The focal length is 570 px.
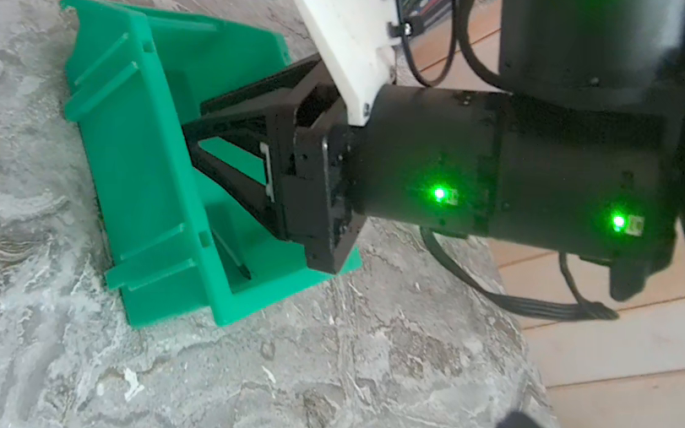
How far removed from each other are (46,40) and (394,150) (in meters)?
0.207

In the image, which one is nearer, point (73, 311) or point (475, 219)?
point (475, 219)

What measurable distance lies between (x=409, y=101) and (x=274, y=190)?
2.62 inches

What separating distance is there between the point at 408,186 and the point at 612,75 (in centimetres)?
8.0

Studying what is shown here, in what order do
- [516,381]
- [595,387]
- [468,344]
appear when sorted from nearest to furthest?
[468,344]
[516,381]
[595,387]

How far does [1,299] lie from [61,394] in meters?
0.050

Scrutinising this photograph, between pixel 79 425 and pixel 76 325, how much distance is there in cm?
4.2

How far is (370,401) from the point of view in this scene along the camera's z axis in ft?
1.478

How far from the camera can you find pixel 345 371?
17.19 inches

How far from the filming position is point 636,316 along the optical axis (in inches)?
28.74

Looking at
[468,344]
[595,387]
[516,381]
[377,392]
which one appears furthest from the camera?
[595,387]

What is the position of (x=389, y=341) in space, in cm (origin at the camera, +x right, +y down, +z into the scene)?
(3.2, 9.3, 49.6)

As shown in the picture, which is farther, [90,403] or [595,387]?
[595,387]

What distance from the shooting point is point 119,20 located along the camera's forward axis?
0.832 feet

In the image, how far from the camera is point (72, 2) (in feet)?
0.893

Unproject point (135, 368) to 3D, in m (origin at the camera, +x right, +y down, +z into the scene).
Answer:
(-0.108, 0.075, 0.291)

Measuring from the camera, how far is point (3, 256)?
0.245 meters

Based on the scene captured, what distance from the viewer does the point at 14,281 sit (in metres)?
0.247

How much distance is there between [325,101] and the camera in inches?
9.72

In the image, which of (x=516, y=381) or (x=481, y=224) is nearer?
(x=481, y=224)

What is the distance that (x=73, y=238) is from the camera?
0.278m

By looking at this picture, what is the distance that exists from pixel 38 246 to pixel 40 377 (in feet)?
0.188

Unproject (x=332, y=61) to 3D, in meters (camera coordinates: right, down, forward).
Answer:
(-0.005, -0.058, 0.229)
